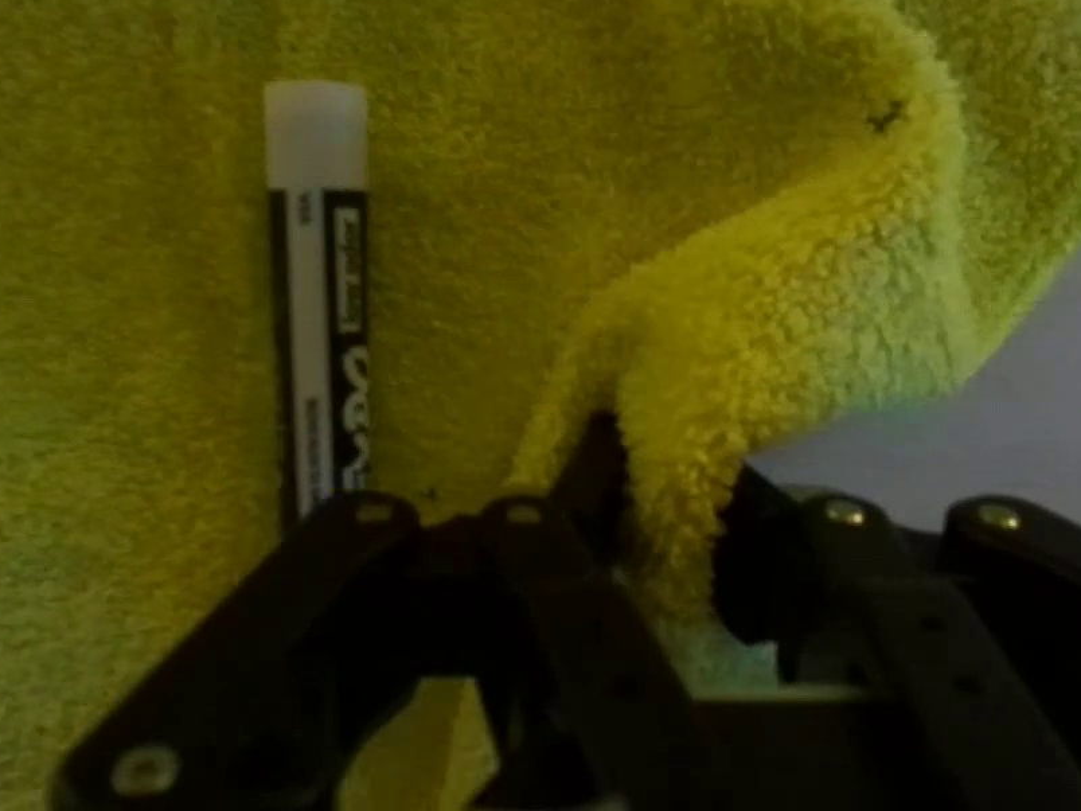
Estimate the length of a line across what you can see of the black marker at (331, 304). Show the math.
Real span: about 1.5 cm
Endpoints: (282, 305), (364, 304)
Span in the image = sqrt((364 - 282)^2 + (305 - 304)^2) = 82 px
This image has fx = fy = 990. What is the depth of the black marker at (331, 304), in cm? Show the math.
Depth = focal length * real span / span in the image = 990 * 1.5 / 82 = 18.1 cm
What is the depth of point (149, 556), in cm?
20.0
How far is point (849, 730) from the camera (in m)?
0.087
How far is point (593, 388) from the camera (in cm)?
16.3
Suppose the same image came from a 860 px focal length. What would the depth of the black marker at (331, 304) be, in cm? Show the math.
Depth = focal length * real span / span in the image = 860 * 1.5 / 82 = 15.7 cm
